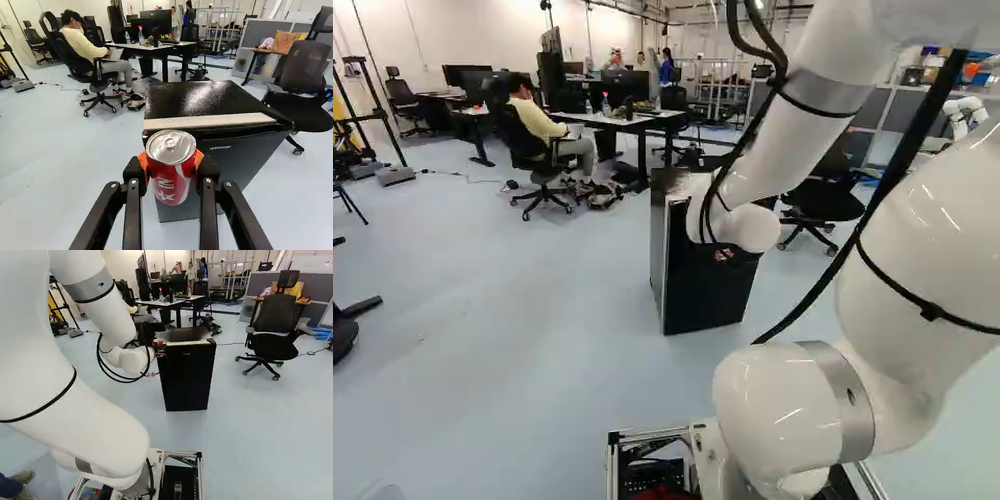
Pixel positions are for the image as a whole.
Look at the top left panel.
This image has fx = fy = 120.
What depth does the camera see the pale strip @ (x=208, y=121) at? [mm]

approx. 395 millimeters

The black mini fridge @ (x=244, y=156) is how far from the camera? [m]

approx. 0.435 meters

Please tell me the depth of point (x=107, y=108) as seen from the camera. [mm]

approx. 2016 millimeters

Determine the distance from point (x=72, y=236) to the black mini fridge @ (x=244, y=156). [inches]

approx. 44.6 inches

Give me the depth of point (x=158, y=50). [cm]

approx. 163.7 centimeters

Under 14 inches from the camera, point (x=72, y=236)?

no

